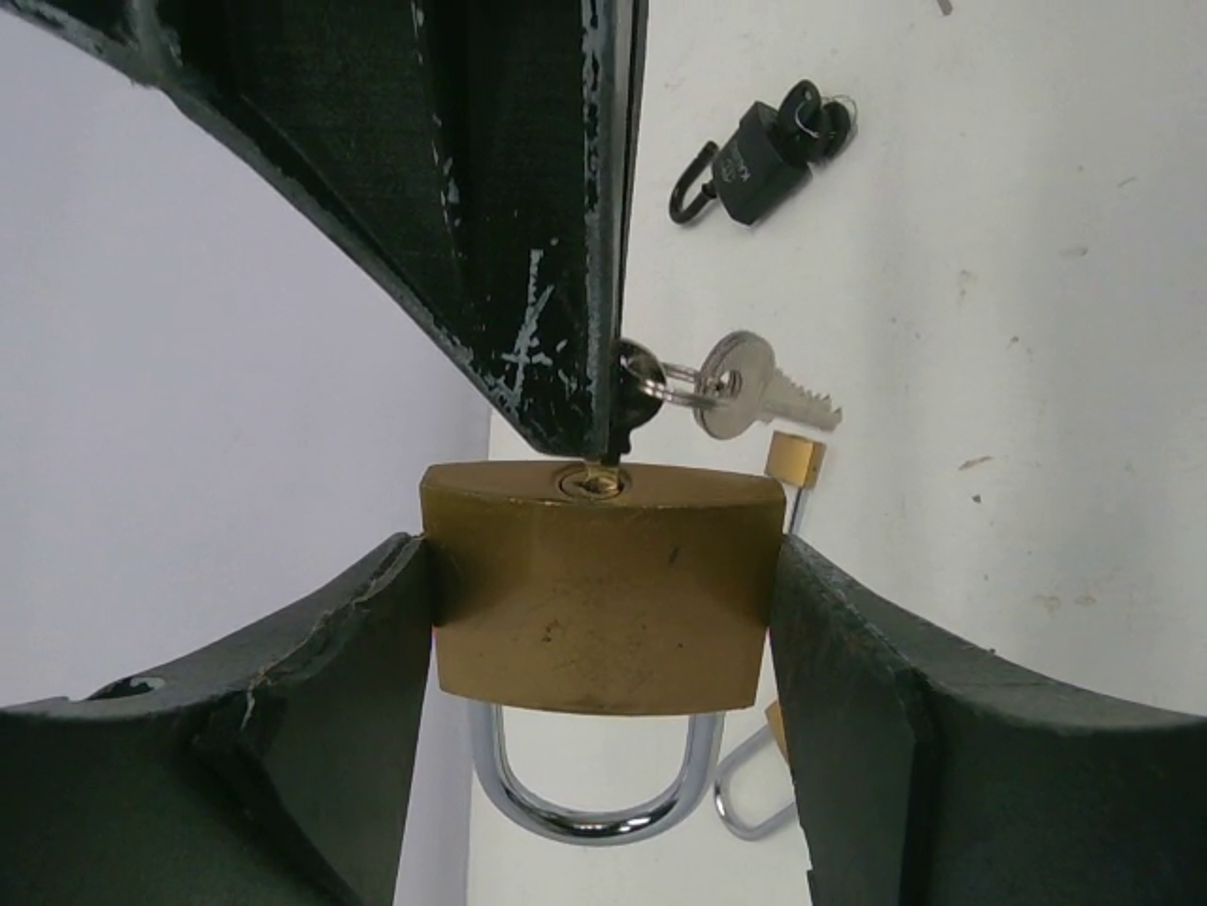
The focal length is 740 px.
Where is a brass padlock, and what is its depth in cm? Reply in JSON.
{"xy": [610, 589], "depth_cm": 13.4}
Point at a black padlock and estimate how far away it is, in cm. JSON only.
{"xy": [760, 165], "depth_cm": 42.3}
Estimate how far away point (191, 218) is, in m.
0.60
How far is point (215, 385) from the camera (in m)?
0.60
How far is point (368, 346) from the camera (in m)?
0.68
